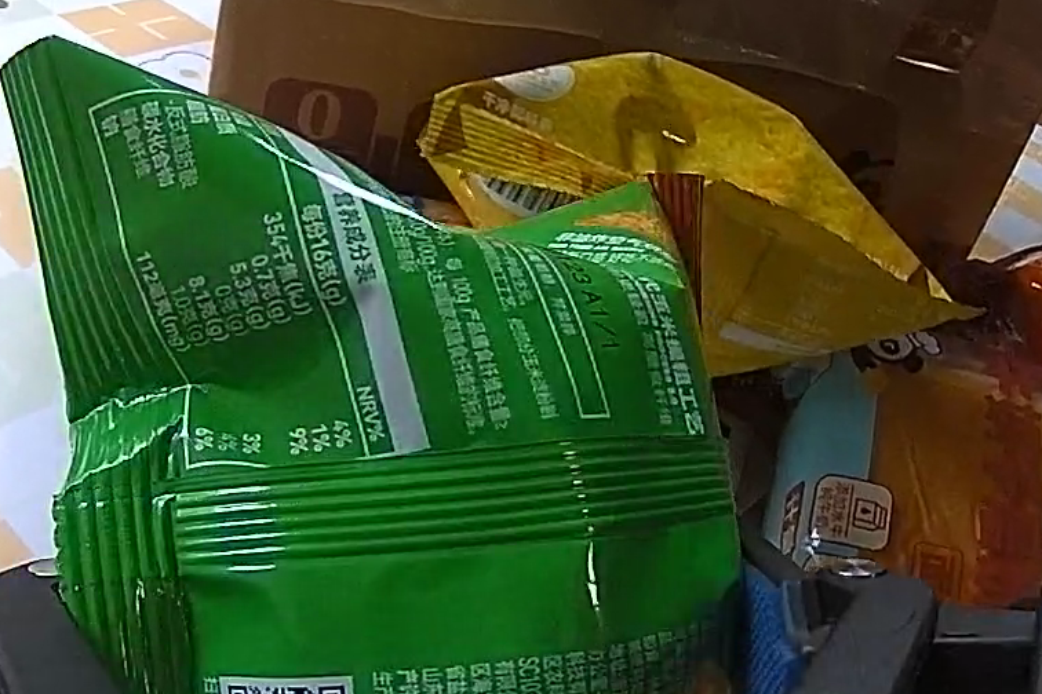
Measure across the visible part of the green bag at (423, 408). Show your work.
Actual span ≈ 7.4 cm
Endpoints: (72, 449), (705, 376)
Apparent span = √((705 − 72)² + (449 − 376)²) = 637 px
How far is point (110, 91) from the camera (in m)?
0.11
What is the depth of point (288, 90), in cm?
32.4
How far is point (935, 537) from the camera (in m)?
0.22
